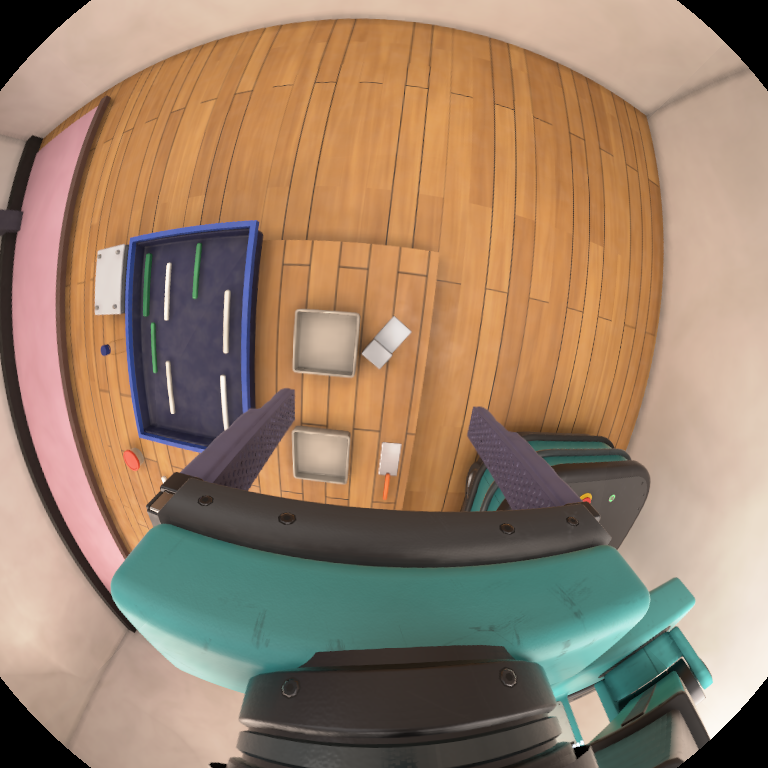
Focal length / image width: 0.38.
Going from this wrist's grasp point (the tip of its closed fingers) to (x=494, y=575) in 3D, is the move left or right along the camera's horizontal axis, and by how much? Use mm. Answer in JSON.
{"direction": "right", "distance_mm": 25}

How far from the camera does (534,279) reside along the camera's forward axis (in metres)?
0.617

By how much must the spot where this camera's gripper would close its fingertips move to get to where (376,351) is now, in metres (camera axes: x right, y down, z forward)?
(-0.015, -0.086, 0.367)

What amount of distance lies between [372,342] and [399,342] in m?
0.060

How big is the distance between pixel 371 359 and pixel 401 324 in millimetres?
94

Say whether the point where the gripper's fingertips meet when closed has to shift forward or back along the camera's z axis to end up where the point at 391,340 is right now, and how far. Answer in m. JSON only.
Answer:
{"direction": "forward", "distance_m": 0.385}

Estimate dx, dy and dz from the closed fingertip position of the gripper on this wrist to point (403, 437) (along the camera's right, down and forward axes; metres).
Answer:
(0.045, 0.100, 0.448)

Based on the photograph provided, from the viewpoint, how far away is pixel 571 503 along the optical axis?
9.2 cm

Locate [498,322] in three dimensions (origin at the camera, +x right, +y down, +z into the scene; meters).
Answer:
(0.272, -0.146, 0.646)

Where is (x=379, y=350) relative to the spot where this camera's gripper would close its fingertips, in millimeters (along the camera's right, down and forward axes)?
(-9, -88, 367)

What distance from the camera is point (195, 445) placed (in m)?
0.602

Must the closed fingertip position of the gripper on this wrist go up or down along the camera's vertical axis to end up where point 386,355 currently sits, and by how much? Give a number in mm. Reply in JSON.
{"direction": "up", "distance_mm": 78}

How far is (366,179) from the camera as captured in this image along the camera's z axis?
551 mm

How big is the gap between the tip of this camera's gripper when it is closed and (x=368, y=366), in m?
0.407

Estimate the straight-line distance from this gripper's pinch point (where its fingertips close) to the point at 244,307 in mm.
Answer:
442

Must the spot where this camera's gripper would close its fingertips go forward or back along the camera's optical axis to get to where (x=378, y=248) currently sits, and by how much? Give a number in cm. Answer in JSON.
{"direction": "forward", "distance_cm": 33.6}

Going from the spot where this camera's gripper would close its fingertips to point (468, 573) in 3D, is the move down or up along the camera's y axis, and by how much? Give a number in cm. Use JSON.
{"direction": "down", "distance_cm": 2.0}

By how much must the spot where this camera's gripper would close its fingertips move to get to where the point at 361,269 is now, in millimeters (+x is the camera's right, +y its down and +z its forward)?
(-45, -252, 347)

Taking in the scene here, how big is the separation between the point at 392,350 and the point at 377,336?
4.2cm

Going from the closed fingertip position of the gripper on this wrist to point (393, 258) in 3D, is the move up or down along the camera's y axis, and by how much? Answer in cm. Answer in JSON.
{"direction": "up", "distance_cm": 27.4}
